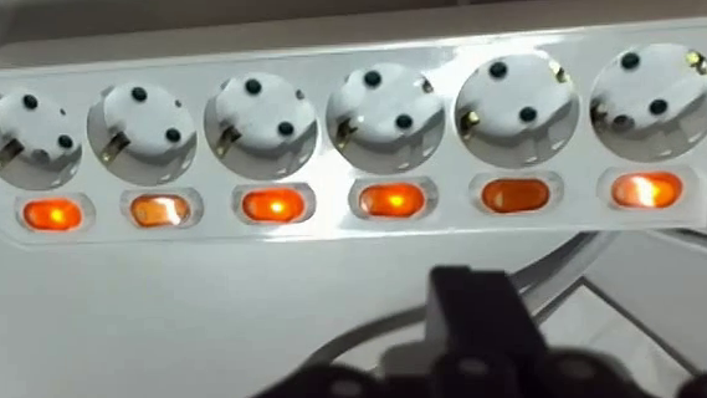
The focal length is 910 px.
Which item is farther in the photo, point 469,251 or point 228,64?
point 469,251

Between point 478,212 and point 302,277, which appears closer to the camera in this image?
point 478,212

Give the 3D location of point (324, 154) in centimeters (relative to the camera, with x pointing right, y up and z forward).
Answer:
(-1.0, 1.5, 30.8)

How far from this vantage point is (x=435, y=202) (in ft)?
1.034

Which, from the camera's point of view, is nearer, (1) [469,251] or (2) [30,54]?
(2) [30,54]

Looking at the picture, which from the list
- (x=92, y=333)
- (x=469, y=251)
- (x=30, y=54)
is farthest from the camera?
(x=92, y=333)

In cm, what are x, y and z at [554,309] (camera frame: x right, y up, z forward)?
(8.3, -4.6, 38.0)

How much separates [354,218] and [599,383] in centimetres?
19.8

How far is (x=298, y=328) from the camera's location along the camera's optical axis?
396 mm

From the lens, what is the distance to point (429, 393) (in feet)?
0.405

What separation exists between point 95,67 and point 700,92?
19.8cm

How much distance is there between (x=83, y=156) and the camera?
316 mm

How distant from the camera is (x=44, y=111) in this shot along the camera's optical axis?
0.329 metres

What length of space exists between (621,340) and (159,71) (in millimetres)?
221

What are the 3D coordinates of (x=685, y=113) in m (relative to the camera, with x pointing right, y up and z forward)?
(0.108, 0.028, 0.306)

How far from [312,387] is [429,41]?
188mm

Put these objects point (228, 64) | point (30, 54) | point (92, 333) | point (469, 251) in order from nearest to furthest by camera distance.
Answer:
point (228, 64) → point (30, 54) → point (469, 251) → point (92, 333)

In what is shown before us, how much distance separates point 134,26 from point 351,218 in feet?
0.357

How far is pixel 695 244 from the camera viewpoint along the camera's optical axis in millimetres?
347

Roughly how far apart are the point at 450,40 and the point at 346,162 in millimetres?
54

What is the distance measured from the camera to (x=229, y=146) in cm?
32.3

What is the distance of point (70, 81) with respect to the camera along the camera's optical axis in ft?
0.997

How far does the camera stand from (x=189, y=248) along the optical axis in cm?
38.0
